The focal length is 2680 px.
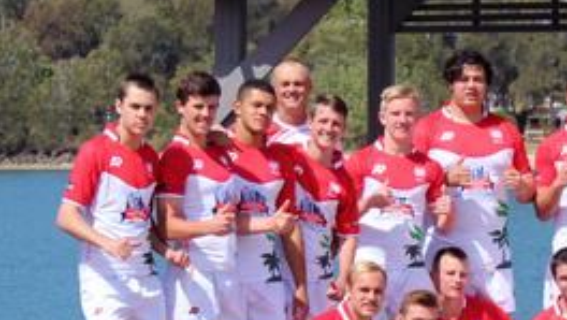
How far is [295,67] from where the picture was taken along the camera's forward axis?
12.7 metres

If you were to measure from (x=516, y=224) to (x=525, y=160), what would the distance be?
60.3m

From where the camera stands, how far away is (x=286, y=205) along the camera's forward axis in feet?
40.0

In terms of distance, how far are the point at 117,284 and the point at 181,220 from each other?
1.50 ft

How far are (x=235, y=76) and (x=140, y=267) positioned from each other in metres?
4.13

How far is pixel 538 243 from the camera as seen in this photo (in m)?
62.1

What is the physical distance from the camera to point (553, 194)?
42.2ft

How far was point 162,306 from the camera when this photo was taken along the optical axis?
11676 millimetres

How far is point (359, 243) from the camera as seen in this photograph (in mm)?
12862

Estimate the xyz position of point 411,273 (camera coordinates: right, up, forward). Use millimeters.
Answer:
(613, -546, 12850)

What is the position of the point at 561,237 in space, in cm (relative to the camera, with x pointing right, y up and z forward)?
(135, -37, 1298)

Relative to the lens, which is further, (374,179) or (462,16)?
(462,16)

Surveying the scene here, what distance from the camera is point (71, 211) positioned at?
37.7 ft

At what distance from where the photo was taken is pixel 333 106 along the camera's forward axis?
1248 cm

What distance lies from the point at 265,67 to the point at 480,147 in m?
2.98

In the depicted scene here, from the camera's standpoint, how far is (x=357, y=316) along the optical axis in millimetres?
11820

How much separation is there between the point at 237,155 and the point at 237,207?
0.27 m

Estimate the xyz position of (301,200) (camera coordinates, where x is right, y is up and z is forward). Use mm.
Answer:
(84, -189, 12439)

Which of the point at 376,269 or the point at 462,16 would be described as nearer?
the point at 376,269

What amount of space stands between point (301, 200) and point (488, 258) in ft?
3.38

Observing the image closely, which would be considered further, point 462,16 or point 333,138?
point 462,16
